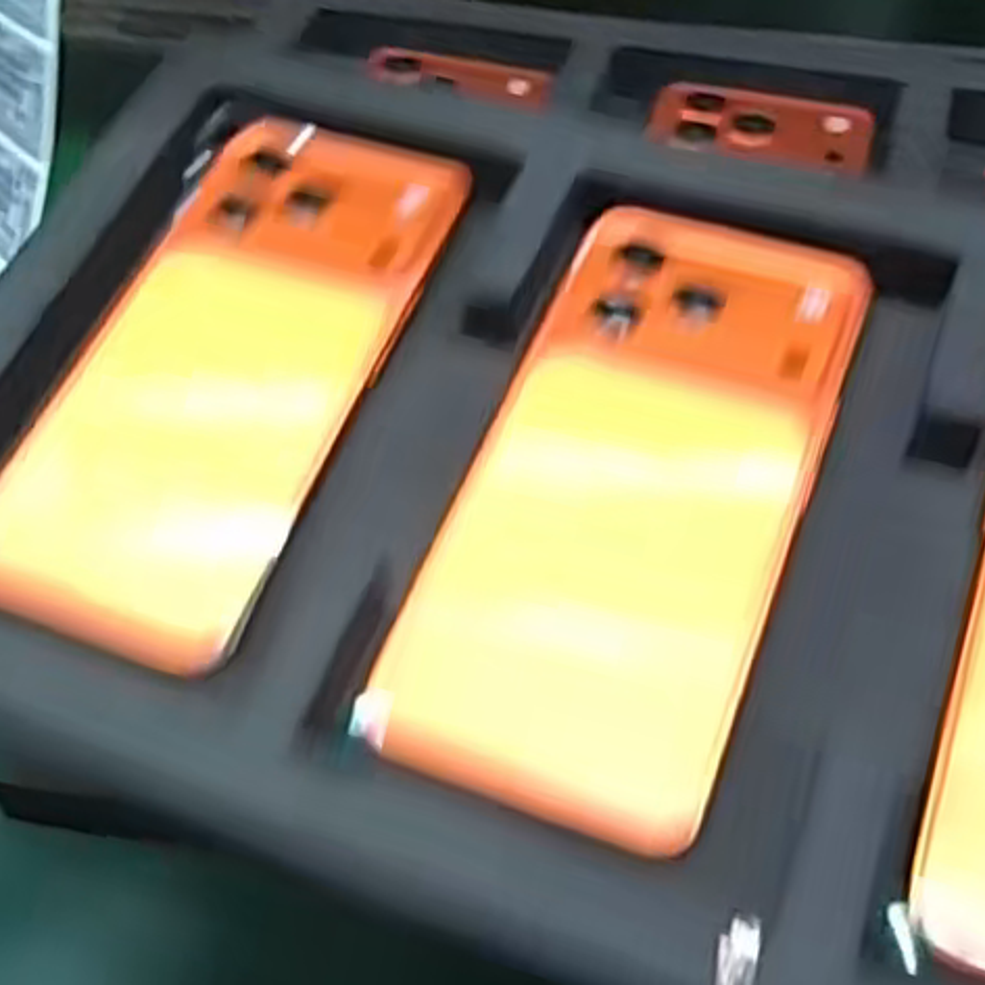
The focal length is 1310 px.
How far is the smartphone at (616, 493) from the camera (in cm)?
31.2
